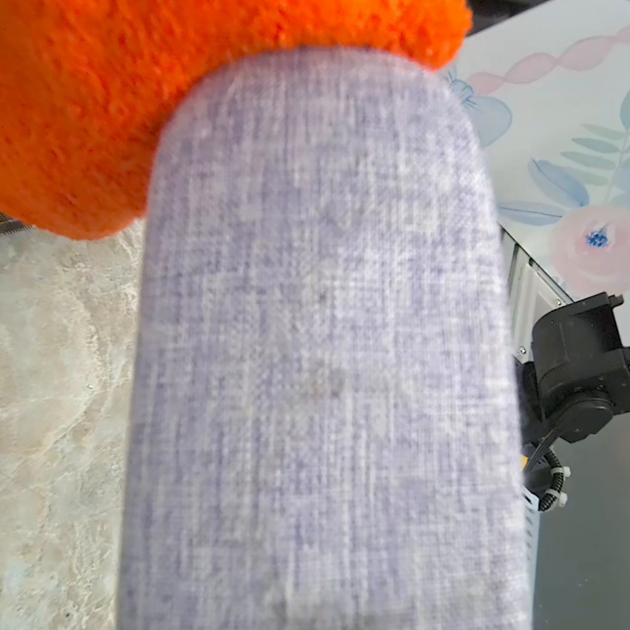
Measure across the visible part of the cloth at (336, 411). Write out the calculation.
Real size ≈ 5.5 cm
Endpoints: (131, 411), (516, 411)
Size in pixels = 516 - 131 = 385 px
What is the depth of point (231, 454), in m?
0.066
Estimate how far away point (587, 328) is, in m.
0.394
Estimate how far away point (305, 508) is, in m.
0.065
